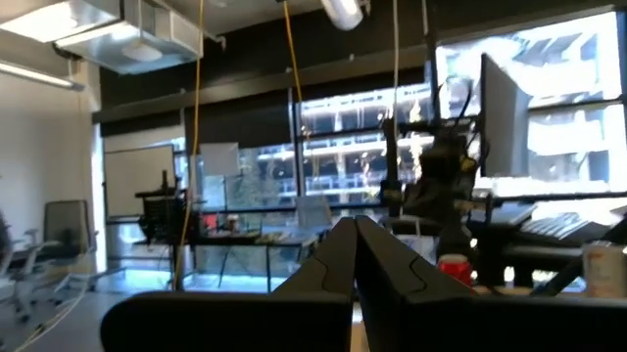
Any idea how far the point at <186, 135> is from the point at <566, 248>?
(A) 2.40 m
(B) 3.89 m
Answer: (B)
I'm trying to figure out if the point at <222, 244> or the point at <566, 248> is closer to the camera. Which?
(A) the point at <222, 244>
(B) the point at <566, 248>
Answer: (B)
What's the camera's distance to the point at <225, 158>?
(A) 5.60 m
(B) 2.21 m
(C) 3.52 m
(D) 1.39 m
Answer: (C)
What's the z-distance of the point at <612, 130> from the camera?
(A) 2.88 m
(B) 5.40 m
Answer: (A)
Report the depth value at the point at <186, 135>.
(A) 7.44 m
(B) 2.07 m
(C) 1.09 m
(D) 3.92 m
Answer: (D)
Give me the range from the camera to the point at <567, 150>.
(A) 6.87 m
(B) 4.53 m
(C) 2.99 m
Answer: (C)
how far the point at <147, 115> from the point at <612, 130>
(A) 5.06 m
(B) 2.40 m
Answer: (A)
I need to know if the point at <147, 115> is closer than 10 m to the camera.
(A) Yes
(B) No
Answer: (A)
